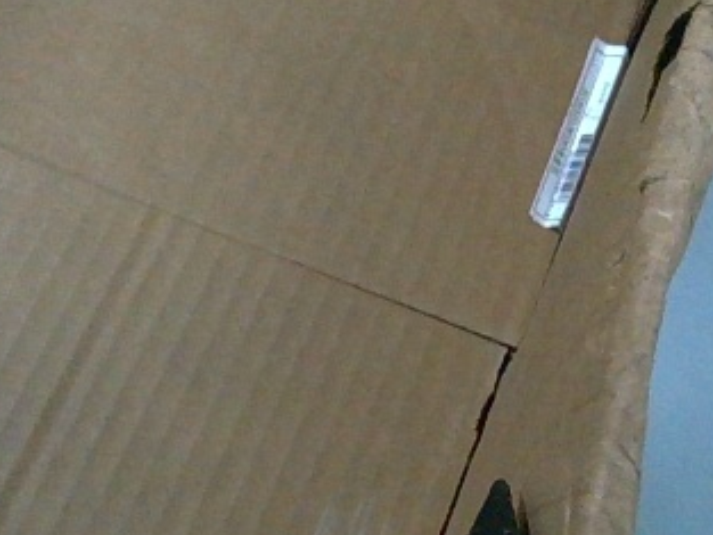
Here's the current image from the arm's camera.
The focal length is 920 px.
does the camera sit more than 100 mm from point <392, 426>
yes
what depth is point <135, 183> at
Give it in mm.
Around 280 mm.
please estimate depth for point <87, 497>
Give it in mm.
It's about 249 mm away.
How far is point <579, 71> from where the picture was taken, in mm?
Around 289 mm.
